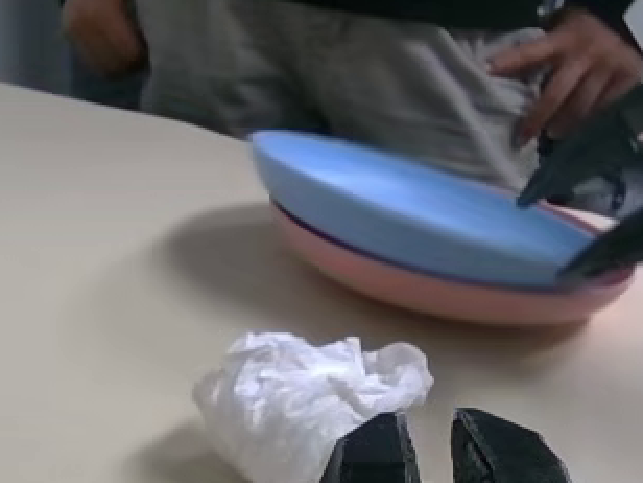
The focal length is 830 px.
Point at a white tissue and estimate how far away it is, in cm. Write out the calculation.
Position in the image: (280, 398)
Edges: (230, 461), (360, 343)
Size in pixels = √((360 − 230)² + (461 − 343)²) = 176 px
Real size ≈ 5.5 cm
Distance = focal length × real size / size in pixels = 830 × 5.5 / 176 = 25.9 cm
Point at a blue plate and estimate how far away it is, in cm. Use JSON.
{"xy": [439, 237], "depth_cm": 32.2}
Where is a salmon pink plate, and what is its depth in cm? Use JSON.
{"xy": [401, 287], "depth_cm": 34.0}
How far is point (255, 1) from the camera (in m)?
0.749
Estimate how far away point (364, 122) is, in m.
0.770
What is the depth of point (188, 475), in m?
0.261
